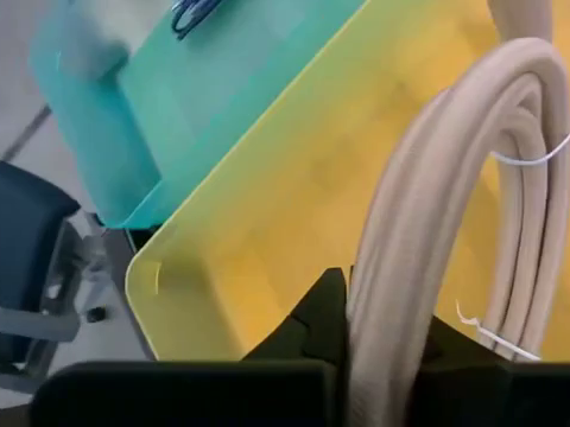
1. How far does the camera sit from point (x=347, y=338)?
0.067 meters
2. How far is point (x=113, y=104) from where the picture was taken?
0.330 meters
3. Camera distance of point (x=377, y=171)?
0.223 meters
